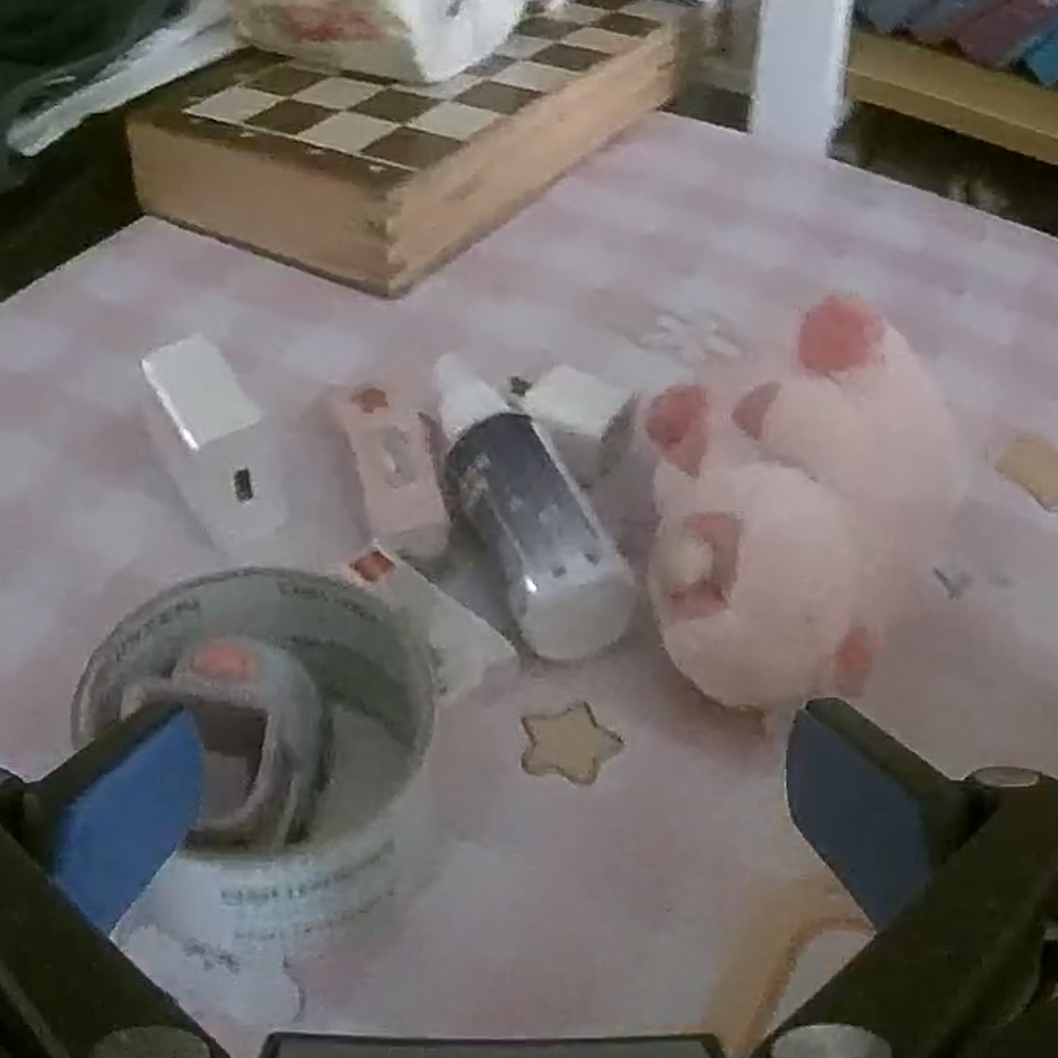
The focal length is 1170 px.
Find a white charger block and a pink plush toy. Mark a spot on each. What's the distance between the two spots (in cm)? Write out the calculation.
White charger block: pixel (219, 455), depth ≈ 32.3 cm
Pink plush toy: pixel (816, 477), depth ≈ 27.4 cm
Difference in the image plane ≈ 15.5 cm
Depth difference = 32.3 - 27.4 = 4.9 cm
Distance = √(difference in the image plane² + depth difference²) = √(15.5² + 4.9²) = 16.3 cm
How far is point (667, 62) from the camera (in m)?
0.587
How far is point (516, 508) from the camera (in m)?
0.315
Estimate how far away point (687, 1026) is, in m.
0.230
